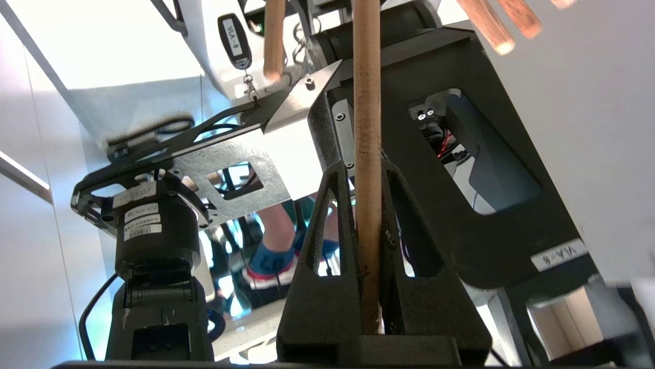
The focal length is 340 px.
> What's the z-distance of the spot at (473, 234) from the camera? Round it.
10 inches.
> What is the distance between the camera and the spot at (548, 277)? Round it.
9 inches.
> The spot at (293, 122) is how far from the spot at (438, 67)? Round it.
6 inches.
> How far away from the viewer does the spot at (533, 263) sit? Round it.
10 inches.
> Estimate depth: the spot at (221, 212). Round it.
18 inches.
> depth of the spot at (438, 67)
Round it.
14 inches.
